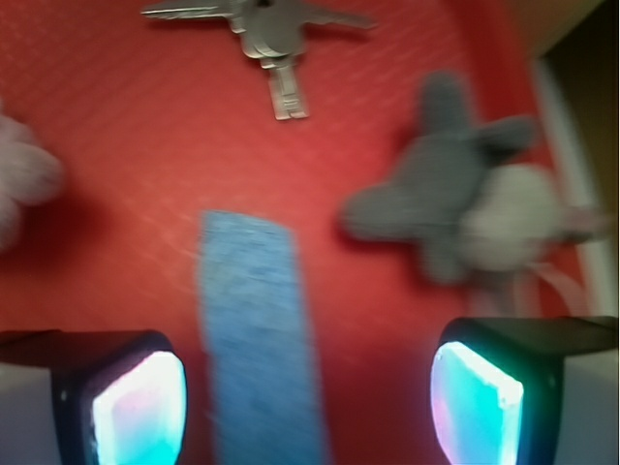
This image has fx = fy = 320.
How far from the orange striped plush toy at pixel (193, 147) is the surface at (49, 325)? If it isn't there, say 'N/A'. N/A
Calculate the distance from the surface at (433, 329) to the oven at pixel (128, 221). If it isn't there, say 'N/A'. N/A
Guess how far the grey plush toy at pixel (454, 209) is from the lens. If it isn't there, say 'N/A'. roughly 95 mm
Give the pixel coordinates of a blue sponge. If it isn't there, say 'N/A'. (259, 334)
